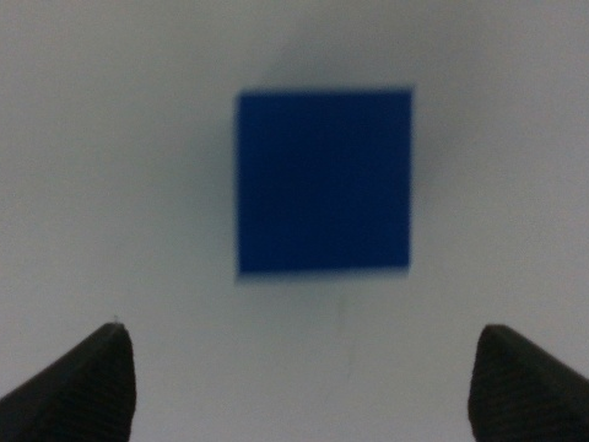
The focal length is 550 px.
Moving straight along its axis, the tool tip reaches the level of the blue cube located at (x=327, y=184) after 2 inches.
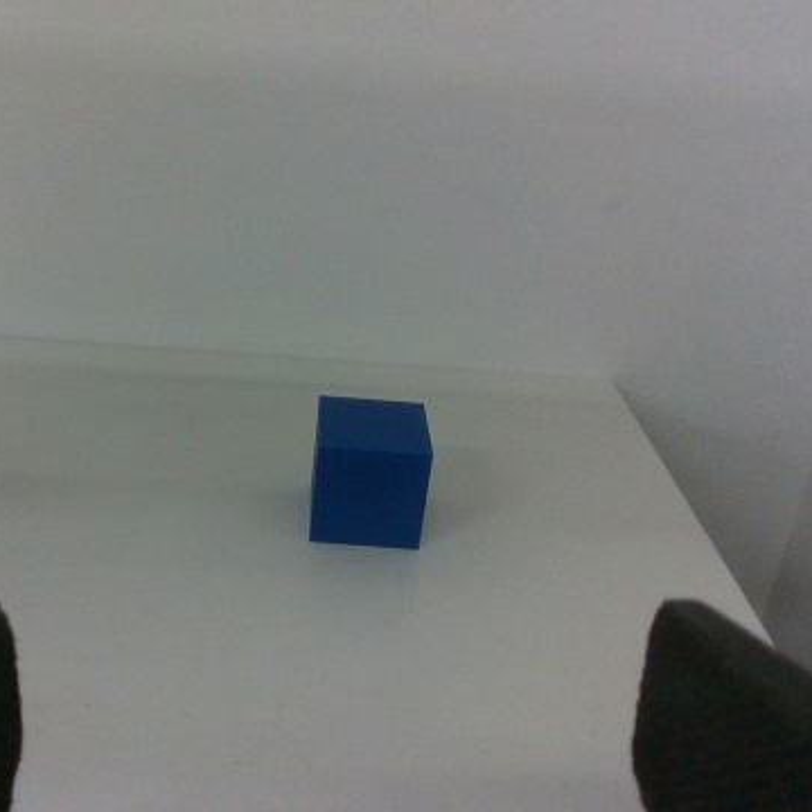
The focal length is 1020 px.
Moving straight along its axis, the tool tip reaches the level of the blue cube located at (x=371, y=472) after 12 inches.
